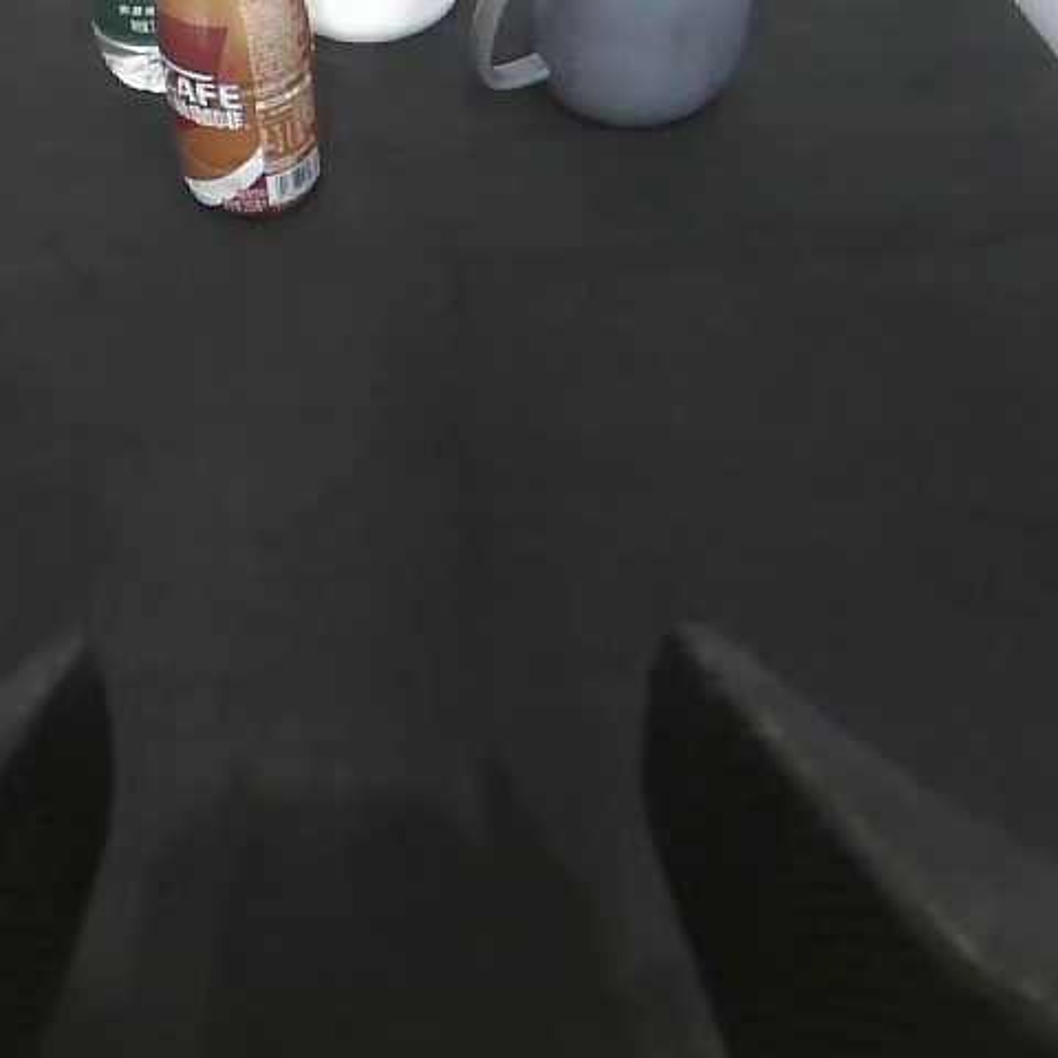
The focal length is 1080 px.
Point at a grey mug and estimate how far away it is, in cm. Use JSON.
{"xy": [620, 60], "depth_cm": 38.3}
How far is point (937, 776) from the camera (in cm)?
24.2
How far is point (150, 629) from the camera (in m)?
0.274
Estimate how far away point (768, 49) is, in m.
0.424
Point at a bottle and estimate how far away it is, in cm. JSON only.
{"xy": [239, 56], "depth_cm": 32.8}
